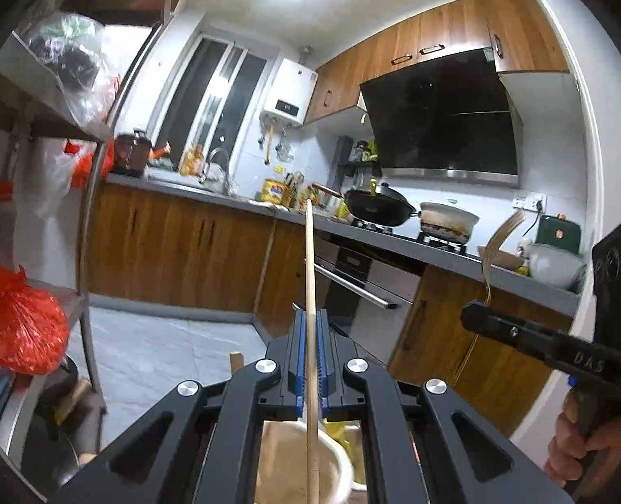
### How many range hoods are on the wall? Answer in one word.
One

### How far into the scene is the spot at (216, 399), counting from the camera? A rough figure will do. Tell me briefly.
It's about 68 millimetres away.

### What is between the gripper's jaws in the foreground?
A long, thin wooden stick is between the jaws.

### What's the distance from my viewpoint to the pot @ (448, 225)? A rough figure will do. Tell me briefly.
Around 790 millimetres.

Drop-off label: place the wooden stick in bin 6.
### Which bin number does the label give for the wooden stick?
The label says bin 6.

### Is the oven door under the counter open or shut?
Shut

